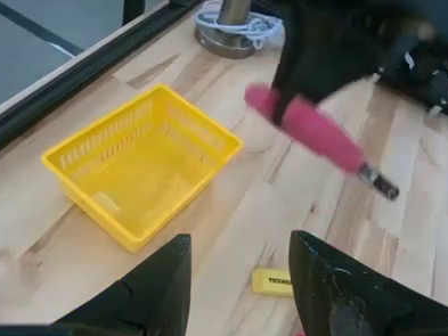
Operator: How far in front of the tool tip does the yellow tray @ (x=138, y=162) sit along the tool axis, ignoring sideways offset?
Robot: The yellow tray lies ahead of the gripper tips, along the gripper axis, by 28.1 cm.
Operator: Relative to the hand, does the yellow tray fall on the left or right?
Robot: With respect to the fingers, the yellow tray is located on the left.
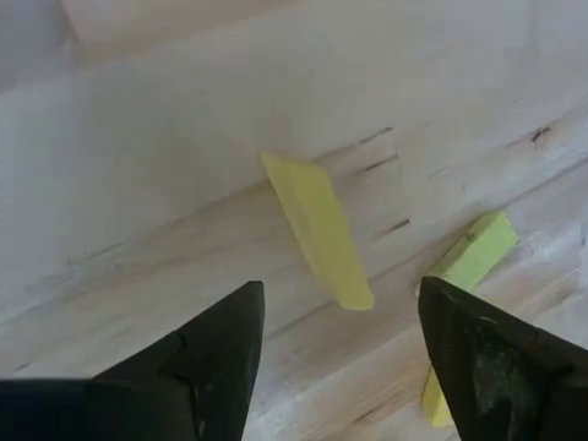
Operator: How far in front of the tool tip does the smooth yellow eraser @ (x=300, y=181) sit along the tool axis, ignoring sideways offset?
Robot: The smooth yellow eraser @ (x=300, y=181) lies ahead of the gripper tips, along the gripper axis, by 1.9 cm.
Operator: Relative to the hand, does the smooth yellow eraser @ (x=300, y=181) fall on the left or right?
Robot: With respect to the fingers, the smooth yellow eraser @ (x=300, y=181) is located on the left.
